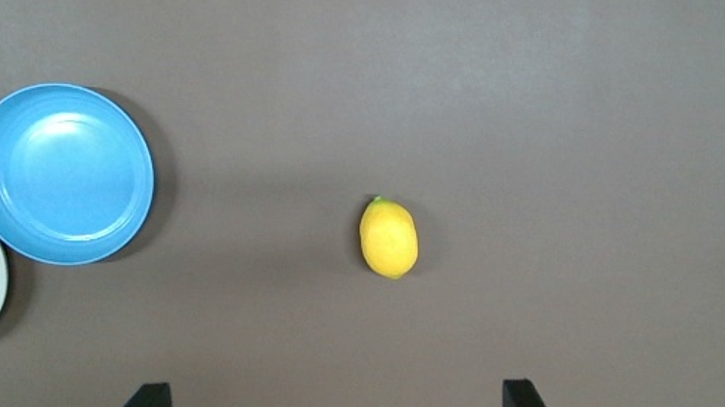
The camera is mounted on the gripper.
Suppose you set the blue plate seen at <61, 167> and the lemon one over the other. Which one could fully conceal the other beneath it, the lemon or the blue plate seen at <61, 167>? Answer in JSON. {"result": "the blue plate"}
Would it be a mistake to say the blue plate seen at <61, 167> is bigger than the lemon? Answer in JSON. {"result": "no"}
